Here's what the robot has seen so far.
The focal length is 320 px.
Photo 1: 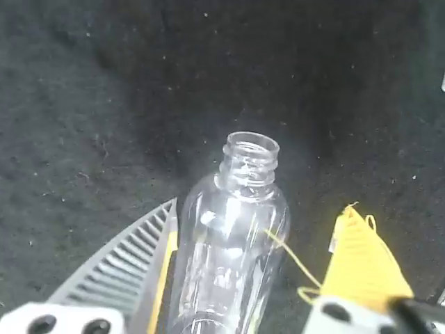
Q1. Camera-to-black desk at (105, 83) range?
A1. Approximately 11.3 centimetres.

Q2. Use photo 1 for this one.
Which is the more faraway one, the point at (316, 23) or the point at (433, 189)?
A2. The point at (433, 189).

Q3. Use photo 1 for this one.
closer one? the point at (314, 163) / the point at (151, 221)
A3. The point at (151, 221).

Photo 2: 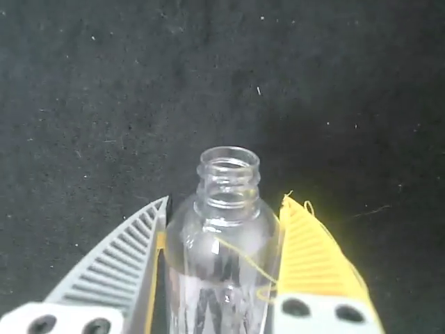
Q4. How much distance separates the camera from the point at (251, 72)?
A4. Approximately 13.1 centimetres.

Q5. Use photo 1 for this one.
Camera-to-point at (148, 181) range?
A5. Approximately 13.3 centimetres.

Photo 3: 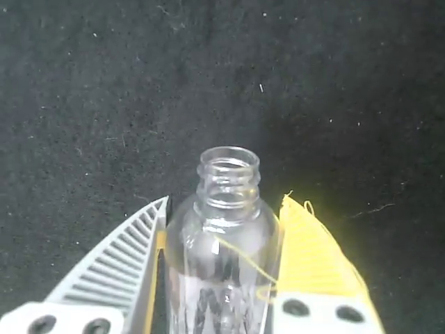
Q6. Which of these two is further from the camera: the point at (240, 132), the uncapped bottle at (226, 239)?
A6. The point at (240, 132).

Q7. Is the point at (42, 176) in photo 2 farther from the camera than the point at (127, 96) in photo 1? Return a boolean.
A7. True

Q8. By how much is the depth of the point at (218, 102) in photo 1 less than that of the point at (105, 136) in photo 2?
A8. 2.8 centimetres.

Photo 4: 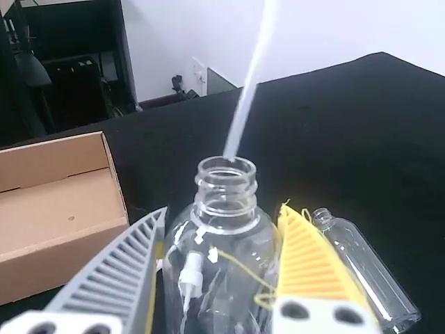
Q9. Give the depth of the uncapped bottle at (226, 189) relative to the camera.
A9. Approximately 10.3 centimetres.

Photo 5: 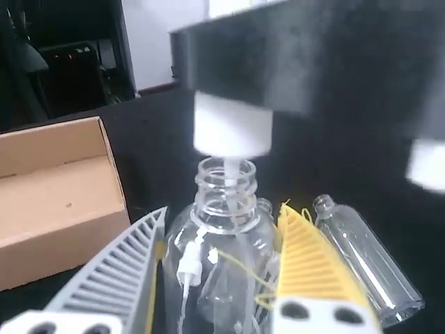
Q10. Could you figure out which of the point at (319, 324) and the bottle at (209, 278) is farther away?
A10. The bottle at (209, 278).

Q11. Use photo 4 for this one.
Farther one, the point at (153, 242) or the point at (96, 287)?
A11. The point at (153, 242).

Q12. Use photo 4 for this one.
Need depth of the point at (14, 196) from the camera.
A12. Approximately 39.7 centimetres.

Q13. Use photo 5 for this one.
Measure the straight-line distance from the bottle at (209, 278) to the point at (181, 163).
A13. Approximately 30.9 centimetres.

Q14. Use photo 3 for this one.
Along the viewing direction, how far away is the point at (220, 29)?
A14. Approximately 12.7 centimetres.

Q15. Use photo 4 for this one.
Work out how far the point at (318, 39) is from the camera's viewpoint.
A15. Approximately 101.9 centimetres.

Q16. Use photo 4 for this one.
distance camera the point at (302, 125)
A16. Approximately 51.3 centimetres.

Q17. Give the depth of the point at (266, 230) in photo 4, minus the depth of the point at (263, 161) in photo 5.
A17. -29.7 centimetres.

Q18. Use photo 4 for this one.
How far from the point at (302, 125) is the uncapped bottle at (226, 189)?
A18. Approximately 43.8 centimetres.

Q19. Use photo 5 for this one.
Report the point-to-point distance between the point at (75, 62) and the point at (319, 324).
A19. Approximately 164.6 centimetres.

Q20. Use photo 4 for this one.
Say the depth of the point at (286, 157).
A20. Approximately 44.2 centimetres.

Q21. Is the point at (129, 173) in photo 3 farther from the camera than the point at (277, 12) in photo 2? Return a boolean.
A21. True

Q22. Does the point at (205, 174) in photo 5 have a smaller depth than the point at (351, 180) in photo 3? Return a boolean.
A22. True

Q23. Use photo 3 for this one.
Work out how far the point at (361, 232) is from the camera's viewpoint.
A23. Approximately 14.6 centimetres.

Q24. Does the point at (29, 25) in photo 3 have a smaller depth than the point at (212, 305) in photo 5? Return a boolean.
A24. False

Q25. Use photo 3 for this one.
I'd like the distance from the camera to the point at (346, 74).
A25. Approximately 12.6 centimetres.

